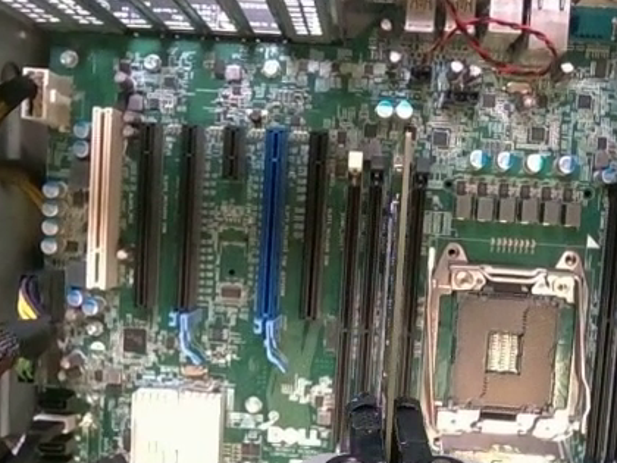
How far away does the spot at column 60, row 11 sit from the point where this was shot (cm)? Format: JSON

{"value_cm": 26.7}

Estimate the distance that separates the spot at column 607, row 369 and the spot at column 492, row 177. Answer in cm. Format: JSON

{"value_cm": 10.9}

What distance separates the spot at column 41, row 152 from the spot at column 193, row 106 (cm)? Format: JSON

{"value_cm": 8.1}

I'd like the distance from the camera to the spot at column 41, row 152. Answer in cm. Format: JSON

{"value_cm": 29.8}

